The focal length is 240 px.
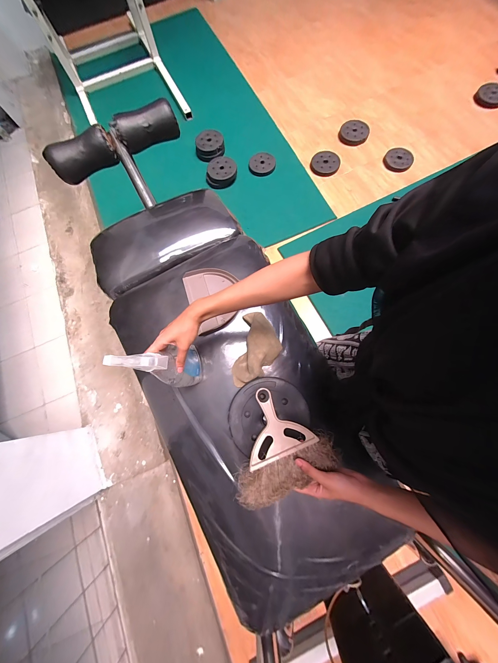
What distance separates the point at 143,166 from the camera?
1.65 metres

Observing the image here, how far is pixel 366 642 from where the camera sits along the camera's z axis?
0.54 meters

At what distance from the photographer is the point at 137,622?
91.5cm

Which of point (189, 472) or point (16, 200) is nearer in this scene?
point (189, 472)

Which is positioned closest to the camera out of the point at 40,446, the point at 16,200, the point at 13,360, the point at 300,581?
the point at 300,581

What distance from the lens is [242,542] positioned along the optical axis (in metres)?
0.50

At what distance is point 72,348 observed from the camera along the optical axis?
1227 millimetres

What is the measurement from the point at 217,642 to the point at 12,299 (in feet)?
7.09

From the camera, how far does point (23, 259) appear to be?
171.0 cm

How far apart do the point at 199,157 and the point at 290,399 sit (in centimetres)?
174.6

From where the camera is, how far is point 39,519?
749 mm

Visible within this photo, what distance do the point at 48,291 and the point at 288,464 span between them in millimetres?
1972

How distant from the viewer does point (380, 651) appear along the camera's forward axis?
0.52 m

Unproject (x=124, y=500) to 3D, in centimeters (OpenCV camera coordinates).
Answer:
(-55.9, 76.0, 107.0)

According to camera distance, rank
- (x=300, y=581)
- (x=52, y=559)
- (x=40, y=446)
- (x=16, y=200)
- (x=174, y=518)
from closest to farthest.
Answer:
(x=300, y=581)
(x=40, y=446)
(x=174, y=518)
(x=52, y=559)
(x=16, y=200)

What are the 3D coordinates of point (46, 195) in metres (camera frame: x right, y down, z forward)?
(-1.284, -0.865, 1.506)

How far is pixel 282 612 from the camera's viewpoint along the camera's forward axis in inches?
19.30

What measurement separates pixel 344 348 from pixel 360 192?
4.170ft

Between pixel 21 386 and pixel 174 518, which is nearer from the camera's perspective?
pixel 174 518

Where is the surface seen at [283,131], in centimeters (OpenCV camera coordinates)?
(23.5, -135.5, 160.6)

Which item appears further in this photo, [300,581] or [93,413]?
[93,413]

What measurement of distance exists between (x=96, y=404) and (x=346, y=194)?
1.78m

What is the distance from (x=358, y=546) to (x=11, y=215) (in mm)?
2737
